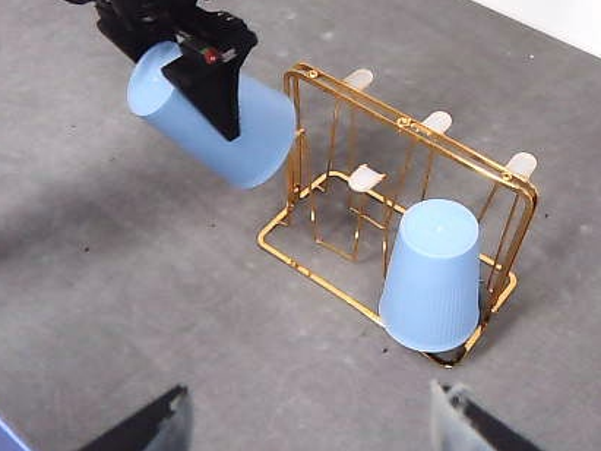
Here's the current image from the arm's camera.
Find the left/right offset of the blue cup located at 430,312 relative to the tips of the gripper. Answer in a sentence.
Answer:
The horizontal offset in the image from the tool tip to the blue cup located at 430,312 is 8.1cm to the right.
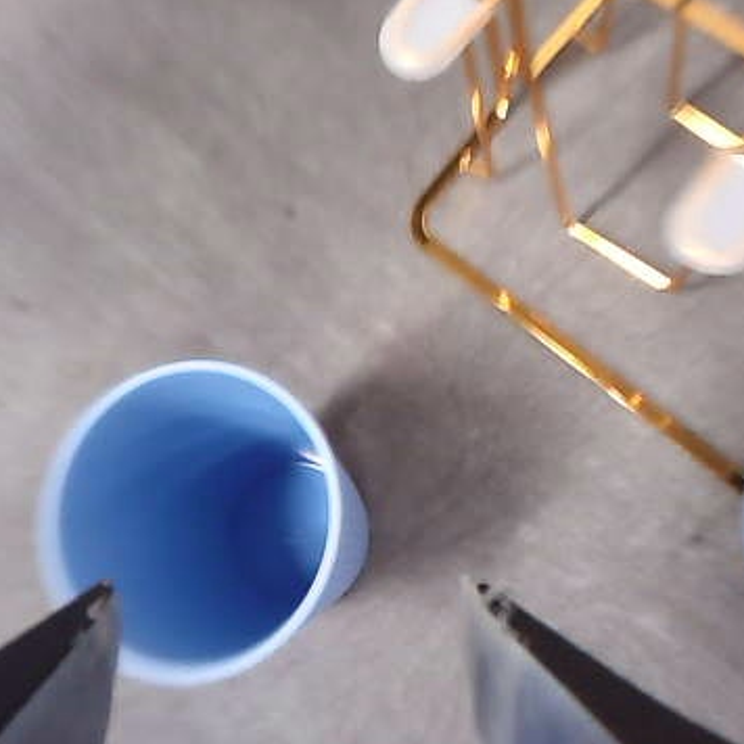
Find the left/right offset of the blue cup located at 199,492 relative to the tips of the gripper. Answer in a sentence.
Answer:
The horizontal offset in the image from the tool tip to the blue cup located at 199,492 is 3.6cm to the left.
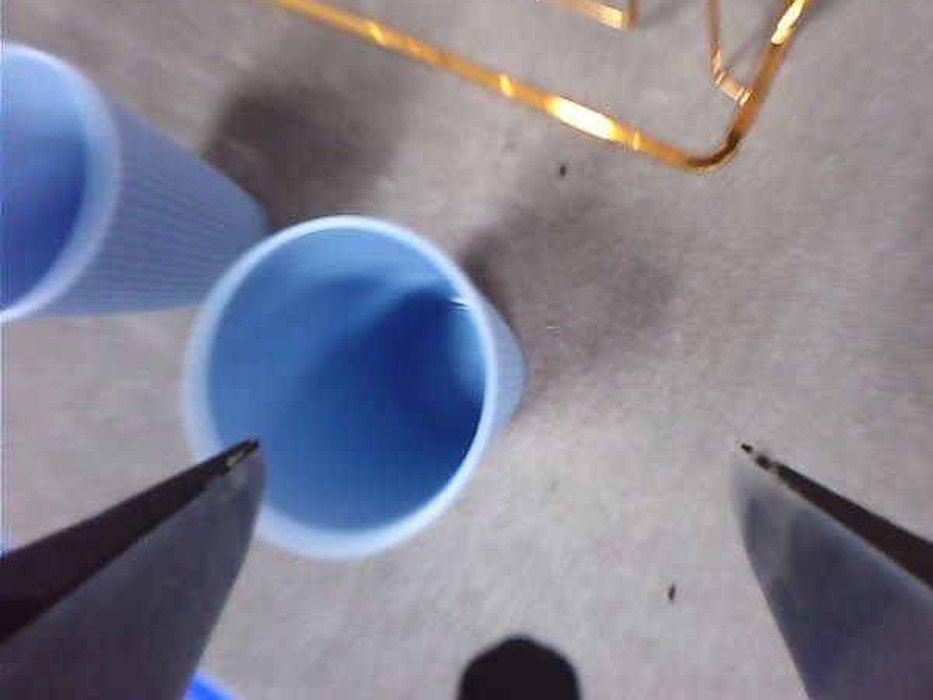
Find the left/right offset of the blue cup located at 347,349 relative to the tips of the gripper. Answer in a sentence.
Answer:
The horizontal offset in the image from the tool tip to the blue cup located at 347,349 is 5.7cm to the left.
